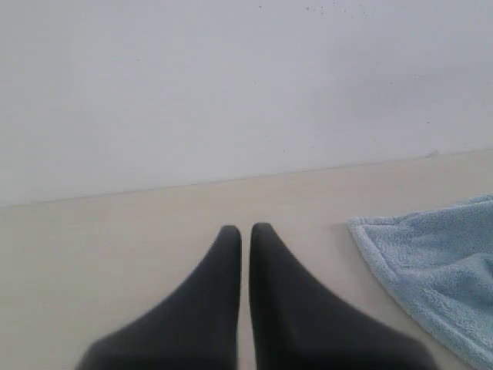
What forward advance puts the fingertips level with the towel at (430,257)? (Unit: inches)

about 10.8 in

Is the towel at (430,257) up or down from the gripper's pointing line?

down

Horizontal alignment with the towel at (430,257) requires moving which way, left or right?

right

